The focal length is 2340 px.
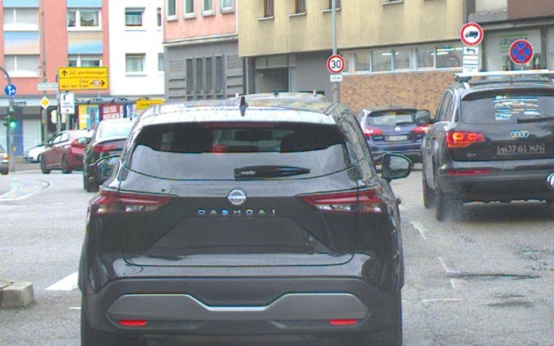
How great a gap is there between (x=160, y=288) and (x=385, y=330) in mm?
1210

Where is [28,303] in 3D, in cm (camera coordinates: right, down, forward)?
(-190, 99, 1795)

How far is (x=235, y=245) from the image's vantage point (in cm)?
1244

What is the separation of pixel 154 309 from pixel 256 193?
2.68ft

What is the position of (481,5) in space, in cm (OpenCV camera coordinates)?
(596, -487, 6838)

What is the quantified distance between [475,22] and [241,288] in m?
56.9

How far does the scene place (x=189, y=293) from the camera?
1238 cm

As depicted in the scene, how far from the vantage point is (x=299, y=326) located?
12.4m

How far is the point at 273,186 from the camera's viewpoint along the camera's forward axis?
1248 centimetres

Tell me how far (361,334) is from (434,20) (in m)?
59.4

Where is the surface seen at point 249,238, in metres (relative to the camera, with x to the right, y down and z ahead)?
(-0.14, 0.34, 12.43)

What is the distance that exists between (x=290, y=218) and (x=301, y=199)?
14cm

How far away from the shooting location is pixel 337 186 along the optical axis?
12.4 m

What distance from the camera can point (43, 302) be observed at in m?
18.0

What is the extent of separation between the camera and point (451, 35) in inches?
2770

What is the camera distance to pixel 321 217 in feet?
40.4

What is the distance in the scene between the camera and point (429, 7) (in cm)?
7192

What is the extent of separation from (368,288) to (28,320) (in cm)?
517
